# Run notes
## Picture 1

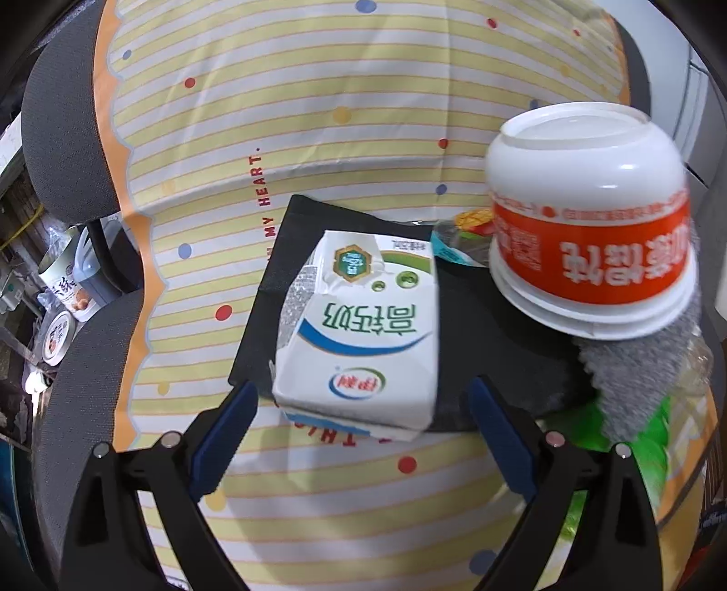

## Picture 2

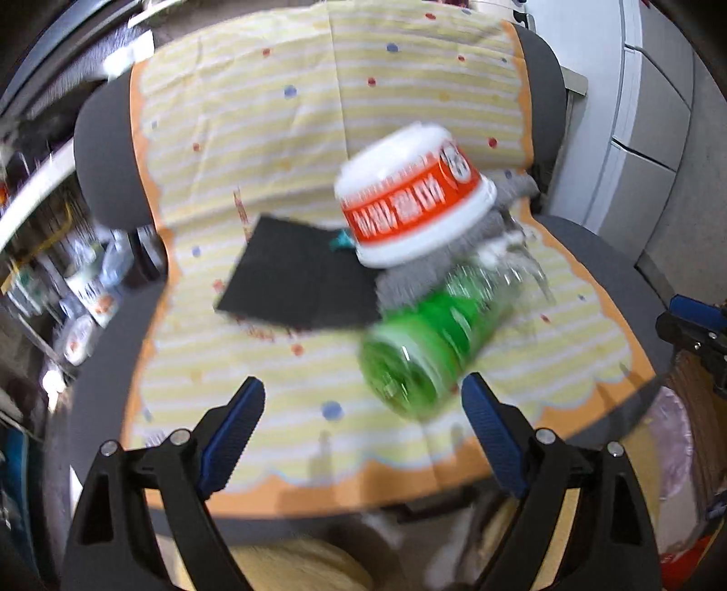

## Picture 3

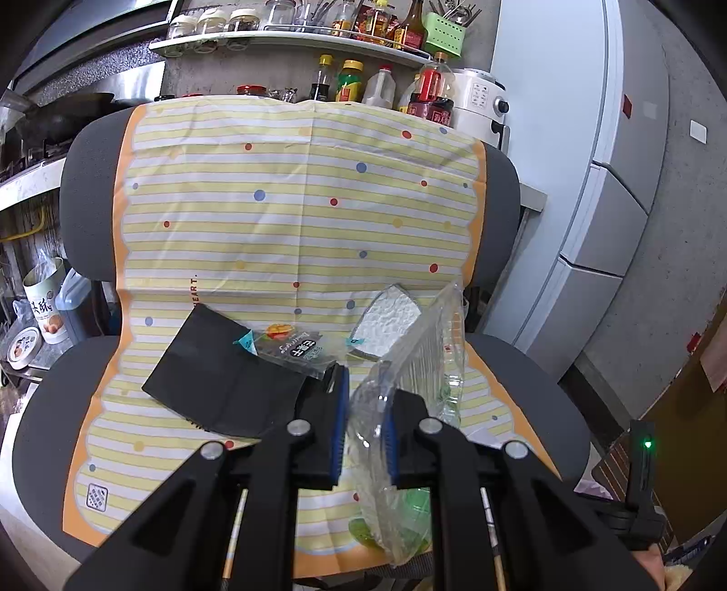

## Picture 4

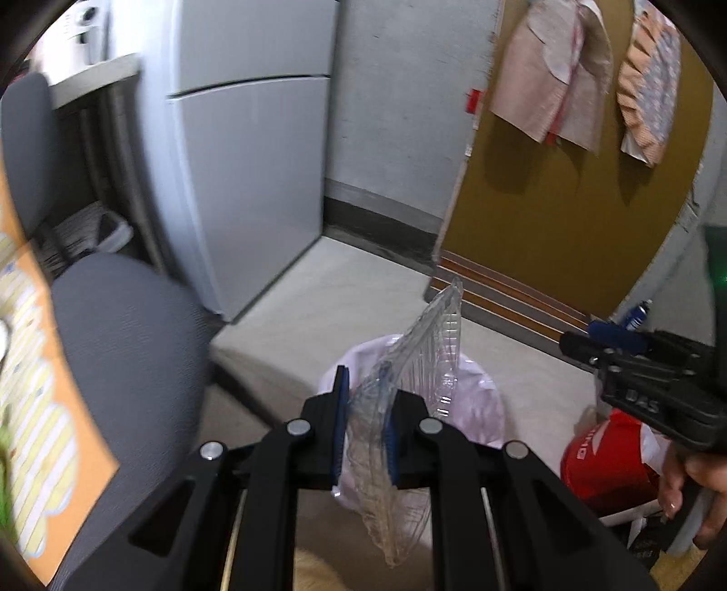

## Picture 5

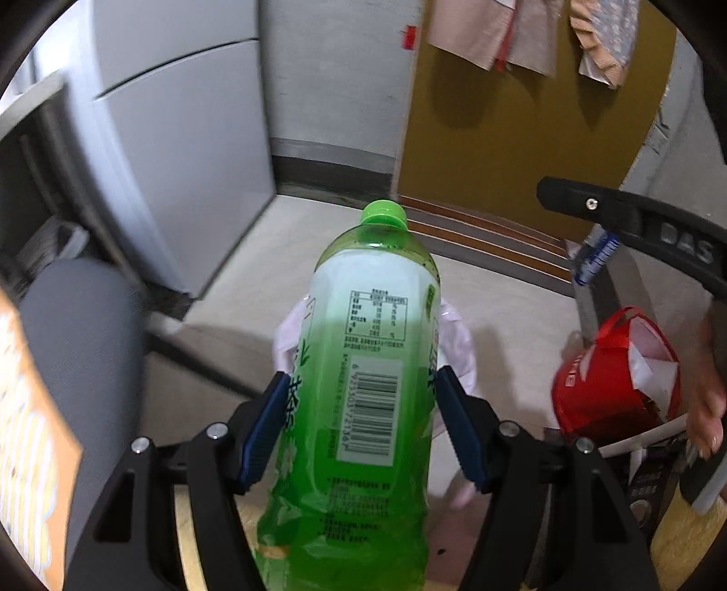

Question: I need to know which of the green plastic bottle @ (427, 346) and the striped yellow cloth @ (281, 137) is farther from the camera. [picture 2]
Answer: The striped yellow cloth

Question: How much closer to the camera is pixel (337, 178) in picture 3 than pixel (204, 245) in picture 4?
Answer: 0.194 m

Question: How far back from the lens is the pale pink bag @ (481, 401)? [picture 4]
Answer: Around 0.400 m

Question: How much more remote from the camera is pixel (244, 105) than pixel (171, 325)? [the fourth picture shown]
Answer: Around 0.252 m

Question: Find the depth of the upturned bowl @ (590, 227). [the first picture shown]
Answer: Around 0.074 m

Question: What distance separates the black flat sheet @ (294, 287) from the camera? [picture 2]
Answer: Around 0.286 m

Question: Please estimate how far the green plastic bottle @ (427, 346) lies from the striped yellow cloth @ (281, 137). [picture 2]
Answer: Around 0.297 m

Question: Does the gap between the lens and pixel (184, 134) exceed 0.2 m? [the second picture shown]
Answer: Yep

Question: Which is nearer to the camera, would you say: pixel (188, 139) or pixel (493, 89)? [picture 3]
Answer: Pixel (188, 139)

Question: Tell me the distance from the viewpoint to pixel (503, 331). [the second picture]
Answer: Around 0.248 m

